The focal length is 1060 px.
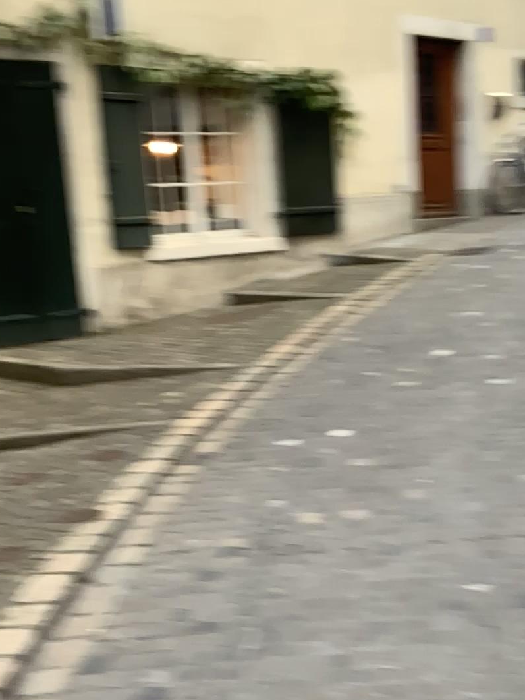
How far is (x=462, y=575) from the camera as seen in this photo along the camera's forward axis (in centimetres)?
341

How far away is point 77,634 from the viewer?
10.8ft

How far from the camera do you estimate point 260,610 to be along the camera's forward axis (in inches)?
131

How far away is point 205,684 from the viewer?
2.86 m

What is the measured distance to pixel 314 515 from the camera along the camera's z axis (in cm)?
416

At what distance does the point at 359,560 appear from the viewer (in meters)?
3.65
